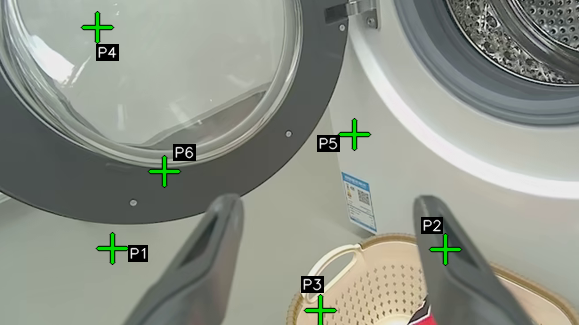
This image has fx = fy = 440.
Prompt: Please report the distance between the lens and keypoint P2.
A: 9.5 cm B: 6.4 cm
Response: A

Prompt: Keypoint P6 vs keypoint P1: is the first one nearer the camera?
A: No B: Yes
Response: B

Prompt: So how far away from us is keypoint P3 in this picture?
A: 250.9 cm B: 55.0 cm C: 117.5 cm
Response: B

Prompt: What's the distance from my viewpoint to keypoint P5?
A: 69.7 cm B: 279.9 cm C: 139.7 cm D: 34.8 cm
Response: A

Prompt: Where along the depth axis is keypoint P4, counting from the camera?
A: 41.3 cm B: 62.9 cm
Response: A

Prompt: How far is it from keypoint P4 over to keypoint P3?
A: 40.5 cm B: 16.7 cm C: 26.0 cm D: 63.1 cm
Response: A

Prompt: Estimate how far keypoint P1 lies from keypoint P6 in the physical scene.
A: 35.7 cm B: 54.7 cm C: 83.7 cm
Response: B

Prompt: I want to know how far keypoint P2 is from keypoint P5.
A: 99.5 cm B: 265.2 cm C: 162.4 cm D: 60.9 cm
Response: D

